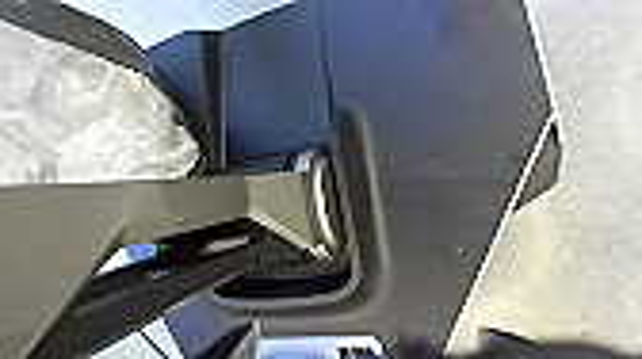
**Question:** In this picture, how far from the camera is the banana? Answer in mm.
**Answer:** Not visible

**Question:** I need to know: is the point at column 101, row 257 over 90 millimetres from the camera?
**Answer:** Yes

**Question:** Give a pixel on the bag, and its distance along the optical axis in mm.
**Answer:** column 85, row 116, 297 millimetres

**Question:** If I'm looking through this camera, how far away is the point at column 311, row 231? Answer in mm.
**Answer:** About 322 millimetres

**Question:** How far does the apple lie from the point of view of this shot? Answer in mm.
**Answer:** Not in frame

